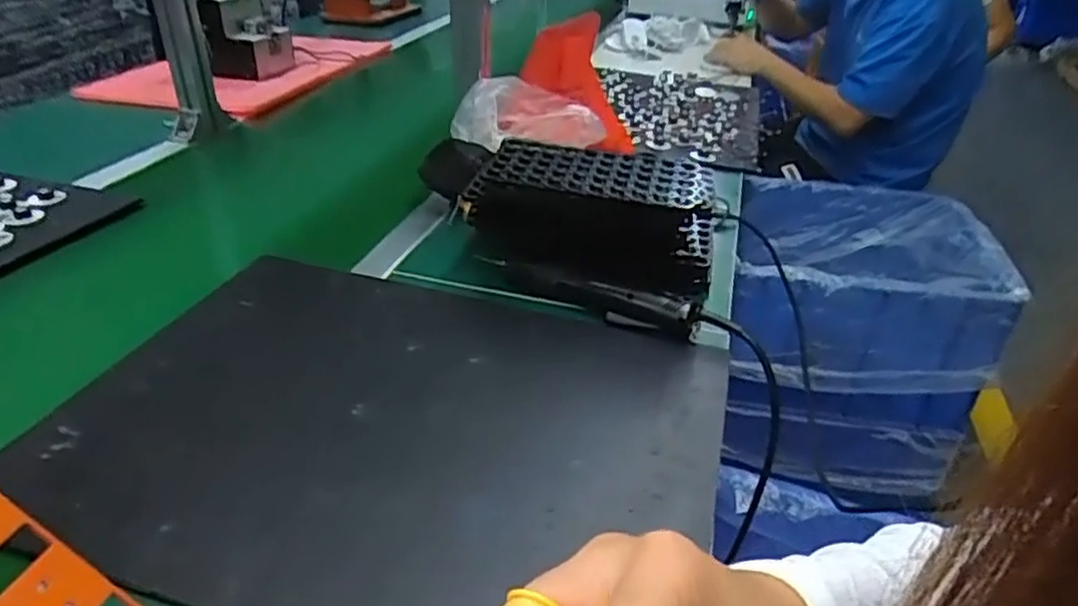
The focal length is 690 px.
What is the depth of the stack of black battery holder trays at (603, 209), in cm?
68.7
